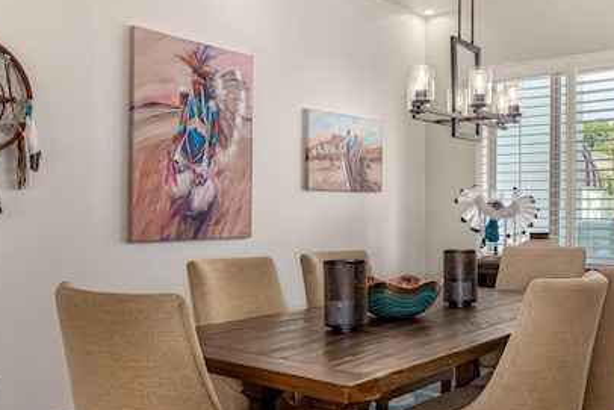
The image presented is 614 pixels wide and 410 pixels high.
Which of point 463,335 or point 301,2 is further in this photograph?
point 301,2

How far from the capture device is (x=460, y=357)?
2110mm

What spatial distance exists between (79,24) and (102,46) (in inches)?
5.8

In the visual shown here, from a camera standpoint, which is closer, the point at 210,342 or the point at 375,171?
the point at 210,342

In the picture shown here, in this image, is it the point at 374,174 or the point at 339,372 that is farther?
the point at 374,174

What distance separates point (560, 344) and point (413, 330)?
2.00 feet

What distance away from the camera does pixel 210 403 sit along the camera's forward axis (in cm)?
169

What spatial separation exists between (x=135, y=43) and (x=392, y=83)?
8.16 ft

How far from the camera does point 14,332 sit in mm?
3318

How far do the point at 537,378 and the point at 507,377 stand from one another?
0.09 metres

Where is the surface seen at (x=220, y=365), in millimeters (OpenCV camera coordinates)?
(-251, 467, 2019)

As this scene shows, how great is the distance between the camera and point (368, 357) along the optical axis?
2009mm

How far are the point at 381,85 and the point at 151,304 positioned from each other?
4176 mm

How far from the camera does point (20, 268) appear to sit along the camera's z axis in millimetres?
3329

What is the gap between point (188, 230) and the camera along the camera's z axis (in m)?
3.96

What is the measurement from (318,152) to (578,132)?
6.42ft

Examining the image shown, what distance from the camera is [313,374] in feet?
5.95

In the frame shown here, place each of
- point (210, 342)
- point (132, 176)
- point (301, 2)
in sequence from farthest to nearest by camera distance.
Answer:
point (301, 2)
point (132, 176)
point (210, 342)

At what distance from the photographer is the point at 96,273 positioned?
3.60 meters

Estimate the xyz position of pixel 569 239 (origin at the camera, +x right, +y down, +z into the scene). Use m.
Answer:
(1.97, 0.26, 5.01)

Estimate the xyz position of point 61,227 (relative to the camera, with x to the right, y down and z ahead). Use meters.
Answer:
(-1.19, 0.11, 3.46)

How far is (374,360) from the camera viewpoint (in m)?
1.96

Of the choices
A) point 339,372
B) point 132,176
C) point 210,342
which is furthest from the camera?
point 132,176
